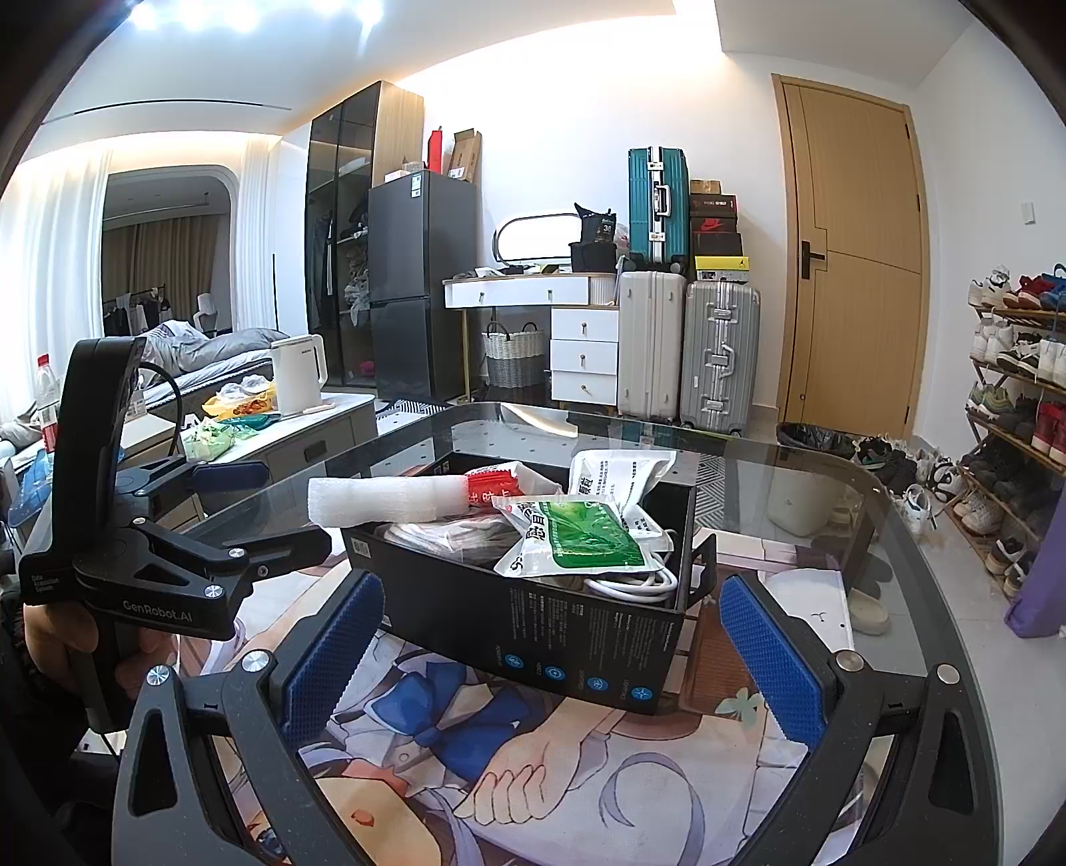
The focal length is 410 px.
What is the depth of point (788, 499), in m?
0.397
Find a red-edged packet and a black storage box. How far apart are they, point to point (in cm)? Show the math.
Red-edged packet: pixel (508, 479), depth ~ 22.8 cm
Black storage box: pixel (701, 206), depth ~ 161.7 cm
Gap in the image plane ~ 145.8 cm
Depth gap = 161.7 - 22.8 = 138.9 cm
Straight-line distance = sqrt(gap in the image plane**2 + depth gap**2) = sqrt(145.8**2 + 138.9**2) = 201.4 cm
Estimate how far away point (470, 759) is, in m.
0.148
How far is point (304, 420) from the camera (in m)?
0.974
